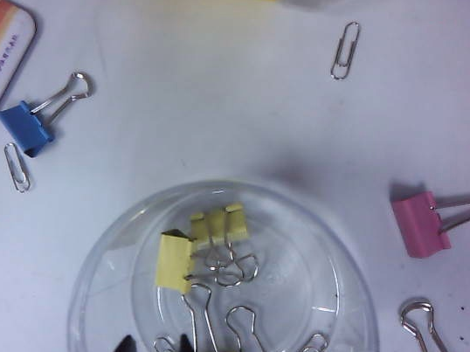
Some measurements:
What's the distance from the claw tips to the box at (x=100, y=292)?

Distance from the fingertips to the box at (x=100, y=292): 110 mm.

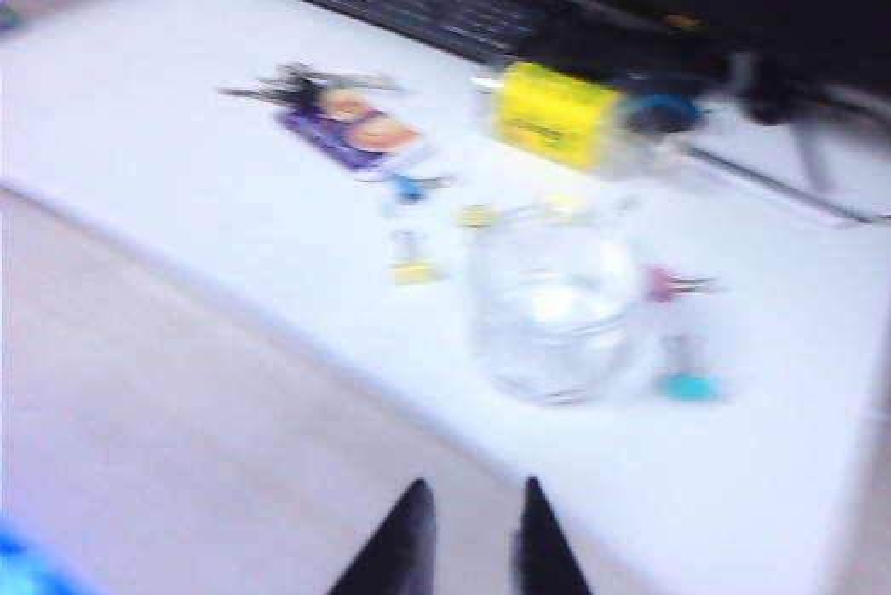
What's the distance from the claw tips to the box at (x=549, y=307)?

Distance from the fingertips to the box at (x=549, y=307): 391 mm.

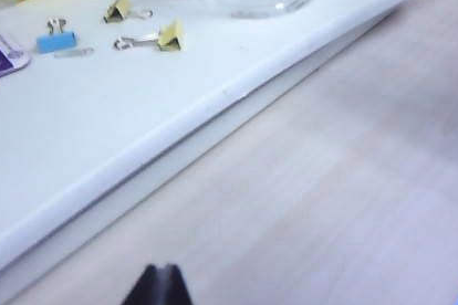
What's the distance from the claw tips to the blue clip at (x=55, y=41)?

Distance from the fingertips to the blue clip at (x=55, y=41): 294 mm.

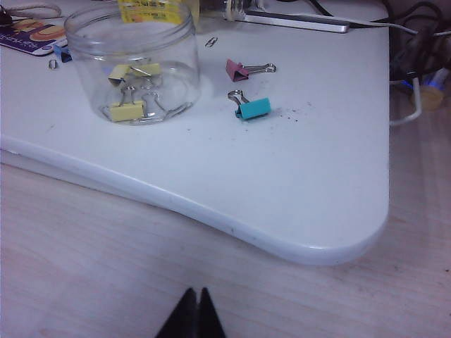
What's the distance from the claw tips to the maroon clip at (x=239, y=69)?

Distance from the fingertips to the maroon clip at (x=239, y=69): 252 mm.

